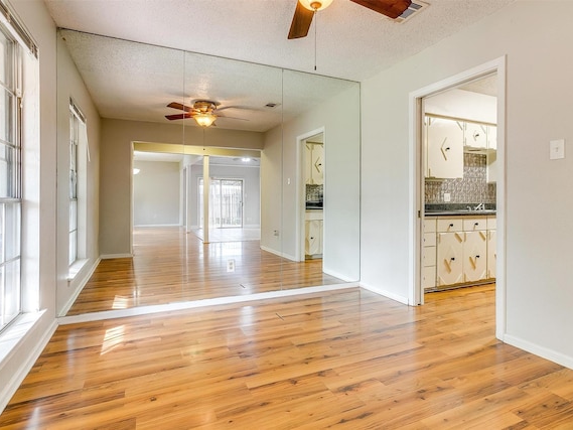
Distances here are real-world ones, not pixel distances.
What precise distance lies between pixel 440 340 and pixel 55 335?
2.86m

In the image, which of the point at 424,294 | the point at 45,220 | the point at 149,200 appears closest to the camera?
the point at 45,220

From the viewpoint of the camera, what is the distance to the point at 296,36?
2382 mm

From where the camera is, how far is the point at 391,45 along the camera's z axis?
299 cm

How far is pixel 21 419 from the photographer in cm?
153

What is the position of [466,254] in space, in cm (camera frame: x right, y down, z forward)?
(211, 46, 384)

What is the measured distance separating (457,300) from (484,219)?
1143 millimetres

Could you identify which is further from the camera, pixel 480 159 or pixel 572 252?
pixel 480 159

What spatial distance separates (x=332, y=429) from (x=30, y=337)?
1.85 metres

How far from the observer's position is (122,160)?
4.61 meters

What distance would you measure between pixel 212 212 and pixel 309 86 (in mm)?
1965

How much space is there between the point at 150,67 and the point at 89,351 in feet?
8.59

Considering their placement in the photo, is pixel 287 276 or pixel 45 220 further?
pixel 287 276

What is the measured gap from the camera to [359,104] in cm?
396

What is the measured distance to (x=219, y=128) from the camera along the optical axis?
3879 millimetres

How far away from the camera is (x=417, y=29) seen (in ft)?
8.83

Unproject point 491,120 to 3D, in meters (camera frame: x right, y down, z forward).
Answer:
(2.71, -1.25, 4.34)

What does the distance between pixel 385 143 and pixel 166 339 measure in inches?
110

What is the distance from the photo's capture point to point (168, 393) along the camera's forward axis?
175cm

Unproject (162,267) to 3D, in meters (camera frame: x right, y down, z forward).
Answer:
(-1.56, 0.66, 4.22)

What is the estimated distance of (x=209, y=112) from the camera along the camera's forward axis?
146 inches

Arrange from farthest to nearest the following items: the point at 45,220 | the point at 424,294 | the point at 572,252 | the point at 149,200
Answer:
the point at 149,200 > the point at 424,294 > the point at 45,220 > the point at 572,252

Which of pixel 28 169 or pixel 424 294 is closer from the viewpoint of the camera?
pixel 28 169
